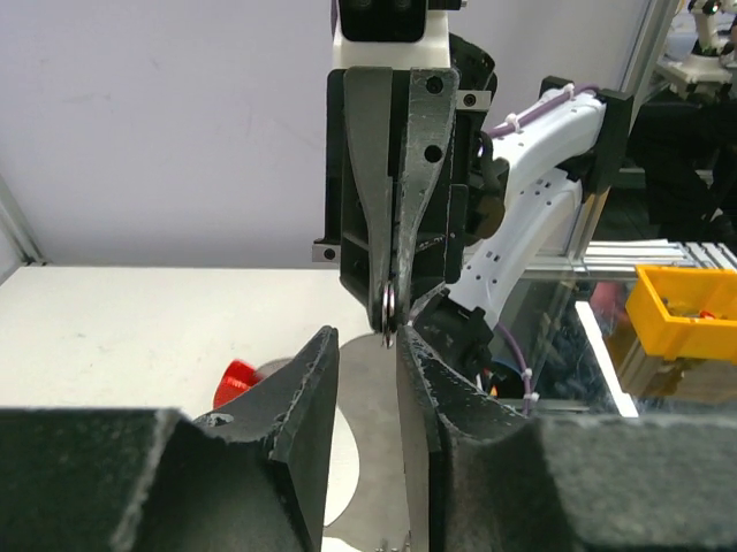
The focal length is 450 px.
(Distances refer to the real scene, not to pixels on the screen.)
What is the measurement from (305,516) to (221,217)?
2.497 ft

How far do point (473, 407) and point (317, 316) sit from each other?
0.623 meters

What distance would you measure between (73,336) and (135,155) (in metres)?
0.295

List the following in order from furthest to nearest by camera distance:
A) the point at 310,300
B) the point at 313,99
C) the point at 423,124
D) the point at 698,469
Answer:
the point at 310,300 > the point at 313,99 > the point at 423,124 > the point at 698,469

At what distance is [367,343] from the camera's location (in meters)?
0.651

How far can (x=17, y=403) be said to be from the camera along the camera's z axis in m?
0.582

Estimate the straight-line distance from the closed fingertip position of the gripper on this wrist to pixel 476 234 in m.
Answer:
0.222

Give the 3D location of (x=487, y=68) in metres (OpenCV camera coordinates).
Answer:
(0.074, -0.132, 0.279)

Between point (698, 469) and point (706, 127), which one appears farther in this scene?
point (706, 127)

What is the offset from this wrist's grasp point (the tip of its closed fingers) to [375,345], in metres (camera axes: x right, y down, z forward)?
(0.010, 0.075, 0.500)

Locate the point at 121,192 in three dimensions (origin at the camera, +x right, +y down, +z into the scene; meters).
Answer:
(-0.421, -0.150, 0.762)

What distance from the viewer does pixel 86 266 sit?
806 mm

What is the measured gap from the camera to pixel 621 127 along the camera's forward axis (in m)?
0.458

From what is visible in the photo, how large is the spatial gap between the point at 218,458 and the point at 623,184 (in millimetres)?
2561

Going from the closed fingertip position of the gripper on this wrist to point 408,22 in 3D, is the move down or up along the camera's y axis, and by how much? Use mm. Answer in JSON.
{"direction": "up", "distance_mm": 139}

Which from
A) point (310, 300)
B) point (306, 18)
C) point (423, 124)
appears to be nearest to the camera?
point (423, 124)

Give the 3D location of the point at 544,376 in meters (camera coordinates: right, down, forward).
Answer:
(0.237, 0.130, 0.608)

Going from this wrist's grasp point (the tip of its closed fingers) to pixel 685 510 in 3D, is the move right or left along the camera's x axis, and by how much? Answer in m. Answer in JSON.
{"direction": "right", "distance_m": 0.021}

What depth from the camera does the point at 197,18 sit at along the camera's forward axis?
57.7cm

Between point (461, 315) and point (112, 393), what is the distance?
1.523 ft

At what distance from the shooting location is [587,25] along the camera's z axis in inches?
22.86

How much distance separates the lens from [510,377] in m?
0.606

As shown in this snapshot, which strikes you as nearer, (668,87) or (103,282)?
(103,282)

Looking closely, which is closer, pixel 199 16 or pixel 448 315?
pixel 448 315

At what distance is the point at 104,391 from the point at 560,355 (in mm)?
625

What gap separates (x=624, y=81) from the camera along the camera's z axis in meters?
0.617

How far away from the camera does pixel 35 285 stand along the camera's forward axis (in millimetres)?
763
